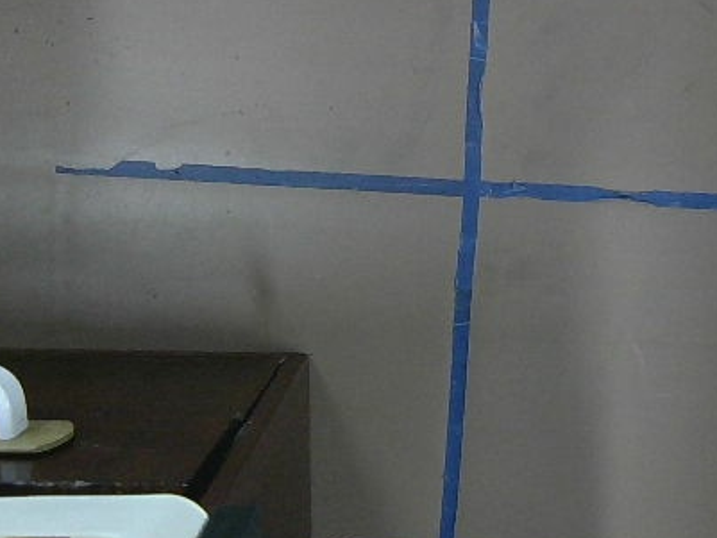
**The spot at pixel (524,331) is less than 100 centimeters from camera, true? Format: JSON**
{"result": true}

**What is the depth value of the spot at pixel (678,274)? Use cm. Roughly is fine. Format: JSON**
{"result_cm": 49}

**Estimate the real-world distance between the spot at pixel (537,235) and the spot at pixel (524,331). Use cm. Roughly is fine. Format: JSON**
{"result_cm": 6}

